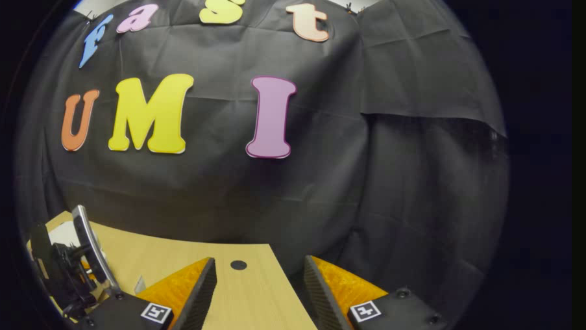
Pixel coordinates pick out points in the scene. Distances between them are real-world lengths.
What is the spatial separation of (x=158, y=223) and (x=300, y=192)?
0.554 meters

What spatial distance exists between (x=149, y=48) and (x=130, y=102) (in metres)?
0.255

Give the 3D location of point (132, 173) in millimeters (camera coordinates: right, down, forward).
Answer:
(-544, 14, 582)

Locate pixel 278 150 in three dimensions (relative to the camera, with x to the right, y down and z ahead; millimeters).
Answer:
(-47, -59, 736)

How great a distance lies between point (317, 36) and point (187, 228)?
1.007 m

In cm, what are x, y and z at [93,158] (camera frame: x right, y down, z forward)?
(-71.1, -6.1, 52.2)

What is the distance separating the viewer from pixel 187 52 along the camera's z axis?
0.594m

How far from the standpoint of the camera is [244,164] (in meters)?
0.712

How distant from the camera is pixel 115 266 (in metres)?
0.394

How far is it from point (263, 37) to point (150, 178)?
0.722 m

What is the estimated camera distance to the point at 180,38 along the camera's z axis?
0.576 metres

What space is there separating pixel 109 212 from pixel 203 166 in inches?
17.06

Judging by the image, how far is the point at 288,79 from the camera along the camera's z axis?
0.724m

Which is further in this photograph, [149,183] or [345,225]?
[345,225]

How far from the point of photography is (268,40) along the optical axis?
690 mm

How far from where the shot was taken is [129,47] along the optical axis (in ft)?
1.687

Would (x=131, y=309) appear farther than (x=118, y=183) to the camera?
No

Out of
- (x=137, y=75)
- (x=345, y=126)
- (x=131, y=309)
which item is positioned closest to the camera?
(x=131, y=309)

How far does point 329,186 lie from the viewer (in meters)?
0.826

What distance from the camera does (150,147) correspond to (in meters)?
0.594

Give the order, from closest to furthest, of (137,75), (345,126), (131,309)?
(131,309)
(137,75)
(345,126)

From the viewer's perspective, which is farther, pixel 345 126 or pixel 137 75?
pixel 345 126

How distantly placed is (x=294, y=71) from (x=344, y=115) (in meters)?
0.269
